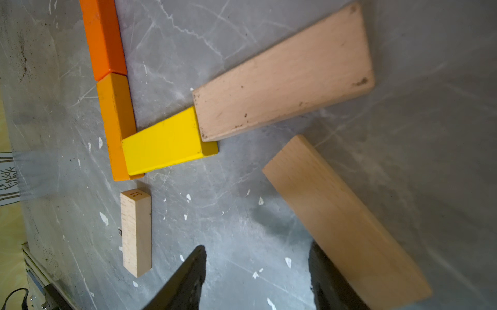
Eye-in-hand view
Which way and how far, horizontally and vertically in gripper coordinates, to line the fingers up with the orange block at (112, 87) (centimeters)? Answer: To line the gripper up with the orange block at (112, 87) in its own frame, it should move 12 centimeters left and 7 centimeters up.
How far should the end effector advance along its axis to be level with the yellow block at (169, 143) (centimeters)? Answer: 5 centimeters in the pointing direction.
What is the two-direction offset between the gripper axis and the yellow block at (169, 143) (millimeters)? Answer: The in-plane displacement from the gripper axis to the yellow block at (169, 143) amounts to 60 millimeters left and 41 millimeters up.
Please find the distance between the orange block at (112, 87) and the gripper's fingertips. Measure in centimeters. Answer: I'd put it at 17 centimeters.
